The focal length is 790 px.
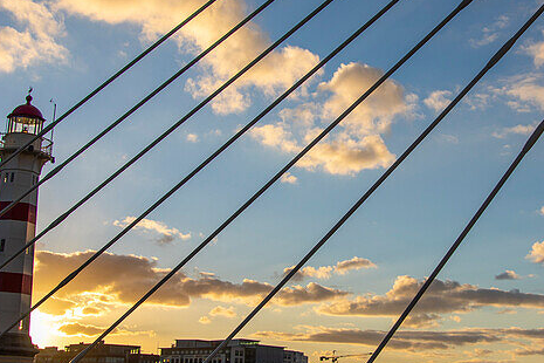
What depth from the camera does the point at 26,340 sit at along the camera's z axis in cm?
3409

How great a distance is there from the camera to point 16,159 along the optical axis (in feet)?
123

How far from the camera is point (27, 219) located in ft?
117

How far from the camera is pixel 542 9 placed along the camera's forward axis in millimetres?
10160

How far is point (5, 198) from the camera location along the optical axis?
36.7 metres
